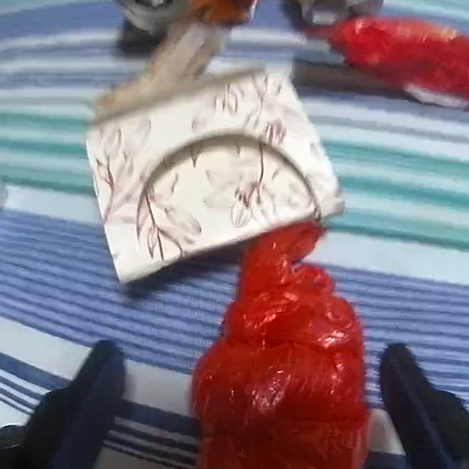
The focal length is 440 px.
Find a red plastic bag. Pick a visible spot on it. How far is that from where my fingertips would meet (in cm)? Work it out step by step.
Where the fingertips would meet: at (250, 354), depth ~ 12.9 cm
Red plastic bag: at (281, 411), depth ~ 9.4 cm
Forward = object depth - fingertip depth = 9.4 - 12.9 = -3.5 cm
Right of the fingertips ~ 0.7 cm
Down from the fingertips ~ 0.4 cm
Straight-line distance = sqrt(forward**2 + right**2 + down**2) = sqrt((-3.5)**2 + 0.7**2 + 0.4**2) = 3.6 cm
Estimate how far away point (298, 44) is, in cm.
24.1
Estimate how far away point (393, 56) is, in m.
0.188
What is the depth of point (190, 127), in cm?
15.5
